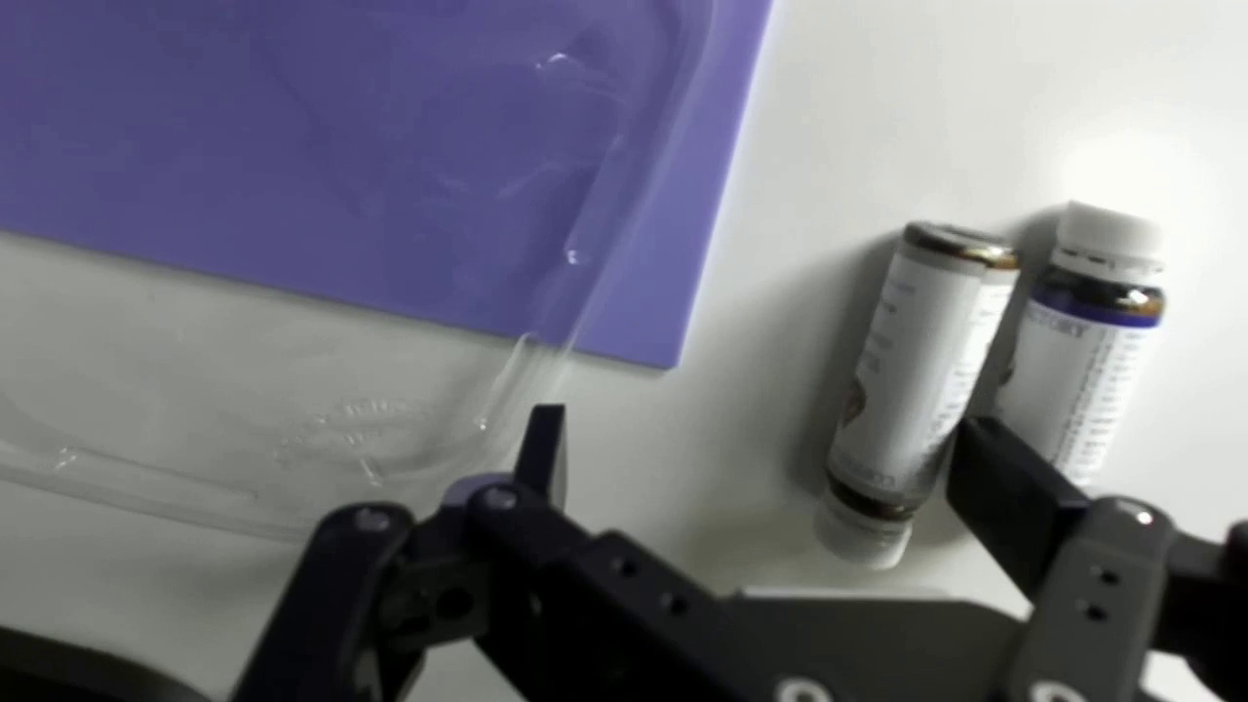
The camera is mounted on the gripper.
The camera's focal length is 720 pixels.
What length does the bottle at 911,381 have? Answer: 3.0 inches.
